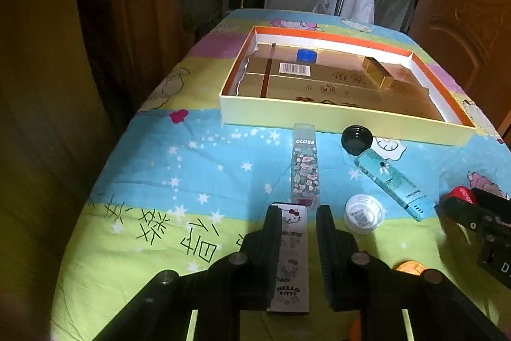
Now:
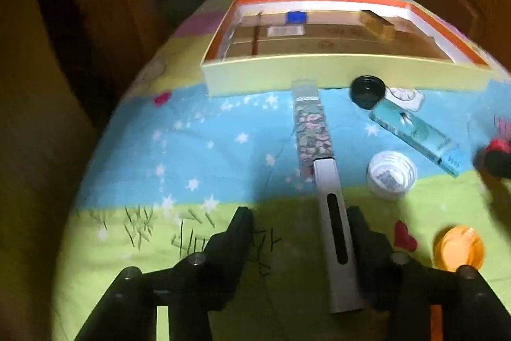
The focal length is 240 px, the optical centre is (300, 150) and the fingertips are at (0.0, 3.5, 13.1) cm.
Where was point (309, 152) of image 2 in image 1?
[300, 188]
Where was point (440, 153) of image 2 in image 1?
[408, 200]
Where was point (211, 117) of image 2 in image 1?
[222, 143]
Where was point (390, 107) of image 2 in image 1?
[373, 157]
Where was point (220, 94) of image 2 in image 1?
[231, 123]
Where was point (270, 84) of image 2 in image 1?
[275, 122]
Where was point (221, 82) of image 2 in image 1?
[233, 112]
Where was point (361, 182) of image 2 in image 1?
[338, 216]
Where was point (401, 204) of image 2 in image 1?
[368, 238]
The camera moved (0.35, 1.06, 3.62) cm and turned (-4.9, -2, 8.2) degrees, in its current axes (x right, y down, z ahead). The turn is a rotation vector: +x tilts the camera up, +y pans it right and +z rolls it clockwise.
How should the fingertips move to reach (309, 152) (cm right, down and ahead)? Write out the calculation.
In image 1: (300, 188)
Lens distortion: small
Corrected for the turn = (300, 188) rotated by (4.9, 2, -8.2) degrees = (312, 166)
Disparity in y = 166 - 152 = 14 px
Pixels from centre = 166 - 150 = 16 px
Depth = (focal length * move down - pixels from centre * move ahead) / disparity = (240 * 1.06 - 16 * 3.62) / 14 = (254.4 - 57.92) / 14 = 196.48 / 14 = 14.0 cm
Right of the camera = (x - centre x) * depth / focal length = (309 - 300) * 14.0 / 240 = 0.5 cm
Down from the camera = (y - centre y) * depth / focal length = (152 - 150) * 14.0 / 240 = 0.1 cm
Offset = (right, down, depth) - fingertips = (0.5, 0.1, 14.0) - (0.0, 3.5, 13.1) = (0.5, -3.4, 0.9) cm
If I closed now, would that point be between the fingertips? no
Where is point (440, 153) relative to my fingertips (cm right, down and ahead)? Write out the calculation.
In image 1: (408, 200)
Lens distortion: too large to triangulate
Estimated depth ≈ 14.4 cm
Right of the camera ≈ 9.6 cm
Down from the camera ≈ 0.2 cm
Offset = (right, down, depth) - fingertips = (9.6, 0.2, 14.4) - (0.0, 3.5, 13.1) = (9.6, -3.3, 1.3) cm
If I closed now, would that point be between the fingertips? no
